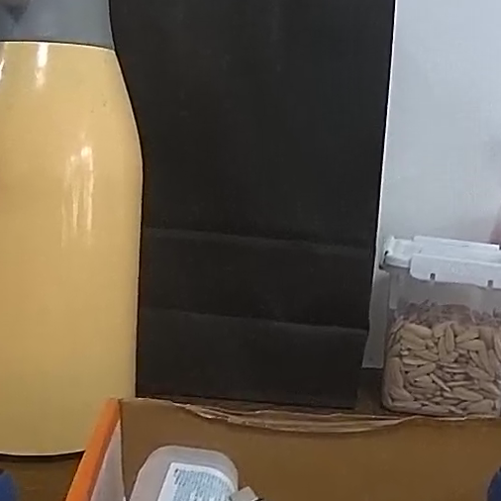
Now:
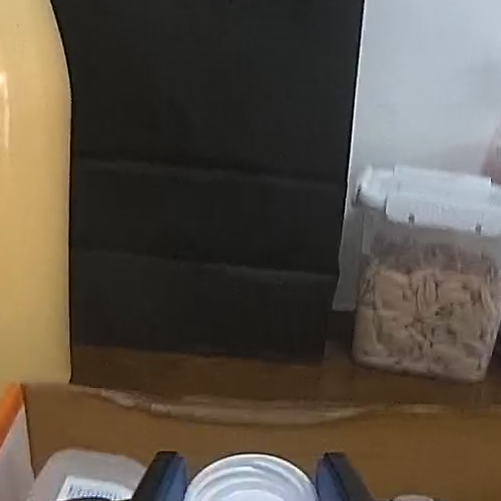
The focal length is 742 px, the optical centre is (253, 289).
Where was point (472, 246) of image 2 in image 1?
[485, 305]
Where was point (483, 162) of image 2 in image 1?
[492, 231]
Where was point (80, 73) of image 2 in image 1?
[142, 151]
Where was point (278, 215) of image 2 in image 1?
[316, 276]
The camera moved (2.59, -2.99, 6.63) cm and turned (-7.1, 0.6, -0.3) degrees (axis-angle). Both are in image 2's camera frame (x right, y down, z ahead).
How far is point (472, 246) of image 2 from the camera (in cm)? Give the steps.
Same point in image 1: (485, 305)
Lens distortion: too large to triangulate
Estimated depth ≈ 47.0 cm
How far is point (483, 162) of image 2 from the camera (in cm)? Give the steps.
Same point in image 1: (492, 231)
Lens distortion: too large to triangulate
Estimated depth ≈ 58.8 cm
